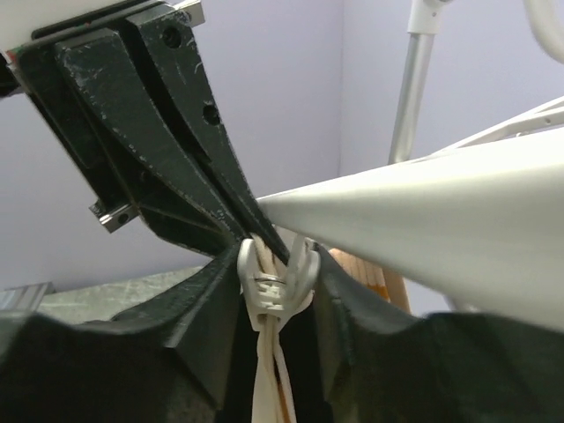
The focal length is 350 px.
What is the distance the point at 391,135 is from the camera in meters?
0.648

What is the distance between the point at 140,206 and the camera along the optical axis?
0.171 m

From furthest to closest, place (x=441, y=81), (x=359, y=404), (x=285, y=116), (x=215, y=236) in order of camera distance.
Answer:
(x=285, y=116) → (x=441, y=81) → (x=215, y=236) → (x=359, y=404)

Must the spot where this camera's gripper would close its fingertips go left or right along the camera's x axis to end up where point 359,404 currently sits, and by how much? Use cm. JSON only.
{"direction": "right", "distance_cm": 1.9}

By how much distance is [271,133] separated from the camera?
80.3cm

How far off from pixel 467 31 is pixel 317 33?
1.209 ft

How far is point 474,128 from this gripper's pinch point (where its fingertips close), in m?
0.419

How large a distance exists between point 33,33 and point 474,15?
1.598ft

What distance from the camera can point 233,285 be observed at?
0.123 metres

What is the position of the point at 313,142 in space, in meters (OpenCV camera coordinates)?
(0.059, -0.163, 0.841)

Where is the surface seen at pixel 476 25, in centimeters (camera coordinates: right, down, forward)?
(23.8, -23.4, 43.4)

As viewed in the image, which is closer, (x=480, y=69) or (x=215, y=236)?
(x=215, y=236)

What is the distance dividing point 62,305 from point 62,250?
0.123 meters

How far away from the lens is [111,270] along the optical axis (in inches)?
32.42

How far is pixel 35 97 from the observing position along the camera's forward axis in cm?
12.3

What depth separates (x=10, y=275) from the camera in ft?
2.513

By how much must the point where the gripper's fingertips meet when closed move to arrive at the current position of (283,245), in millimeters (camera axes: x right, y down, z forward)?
(3, -3, 6)

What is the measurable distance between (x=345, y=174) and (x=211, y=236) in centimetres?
71.8

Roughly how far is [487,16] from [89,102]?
47.4cm

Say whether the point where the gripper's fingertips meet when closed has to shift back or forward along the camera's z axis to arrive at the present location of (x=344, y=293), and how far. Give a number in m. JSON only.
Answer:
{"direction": "back", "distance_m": 0.058}

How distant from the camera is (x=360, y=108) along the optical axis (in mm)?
741

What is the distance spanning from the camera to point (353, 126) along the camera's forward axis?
2.571 ft

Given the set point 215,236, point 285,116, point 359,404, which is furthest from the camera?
point 285,116

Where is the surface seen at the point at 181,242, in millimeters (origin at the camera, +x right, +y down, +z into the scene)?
(-55, 17, 179)

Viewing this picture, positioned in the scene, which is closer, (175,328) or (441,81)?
(175,328)

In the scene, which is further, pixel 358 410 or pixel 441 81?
pixel 441 81
